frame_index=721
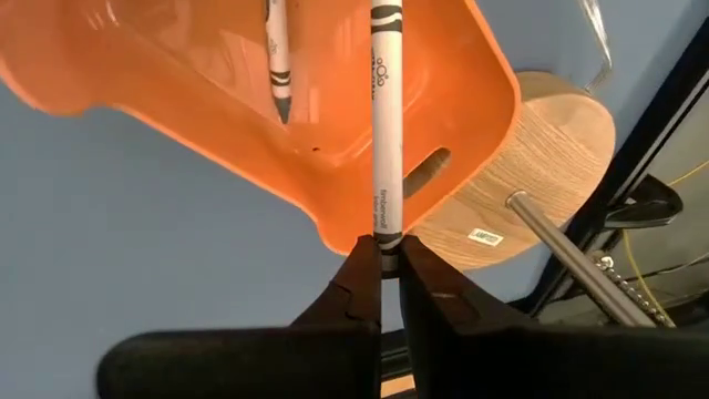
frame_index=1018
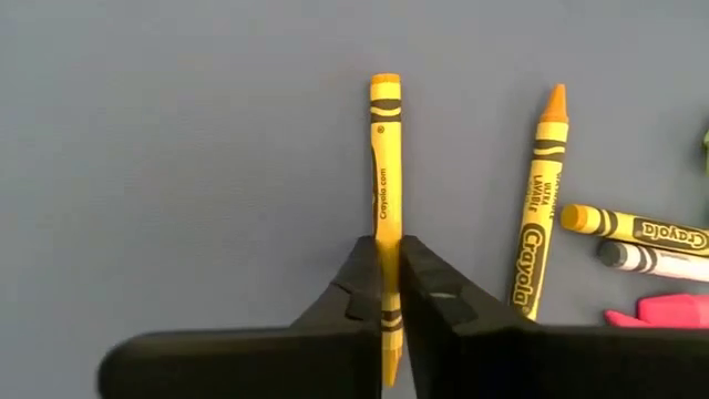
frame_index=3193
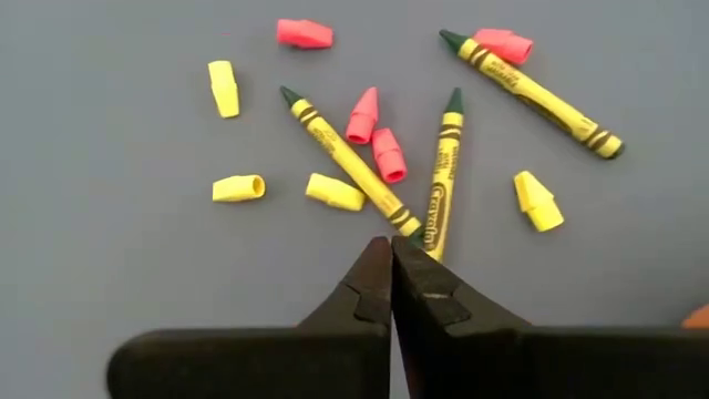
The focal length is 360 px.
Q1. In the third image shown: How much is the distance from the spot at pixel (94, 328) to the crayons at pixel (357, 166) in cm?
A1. The crayons at pixel (357, 166) lies at a distance from the spot at pixel (94, 328) of about 13.8 cm.

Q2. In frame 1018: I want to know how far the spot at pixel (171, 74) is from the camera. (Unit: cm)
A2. In camera coordinates, the spot at pixel (171, 74) has a depth of 9.5 cm.

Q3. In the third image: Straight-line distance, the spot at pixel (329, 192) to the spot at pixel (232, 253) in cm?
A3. The distance separating the spot at pixel (329, 192) and the spot at pixel (232, 253) is roughly 5.2 cm.

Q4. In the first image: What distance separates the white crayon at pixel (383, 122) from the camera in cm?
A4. The distance from the camera to the white crayon at pixel (383, 122) is 9.3 cm.

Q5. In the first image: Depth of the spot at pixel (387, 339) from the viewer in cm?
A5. The spot at pixel (387, 339) appears at a camera distance of 36.0 cm.

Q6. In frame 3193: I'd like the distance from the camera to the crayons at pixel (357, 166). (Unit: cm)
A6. The crayons at pixel (357, 166) is at a depth of 15.5 cm.

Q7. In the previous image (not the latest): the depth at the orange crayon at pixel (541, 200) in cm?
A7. The orange crayon at pixel (541, 200) is at a depth of 10.6 cm.

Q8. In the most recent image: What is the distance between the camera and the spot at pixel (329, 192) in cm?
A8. The estimated depth of the spot at pixel (329, 192) from the camera is 15.4 cm.

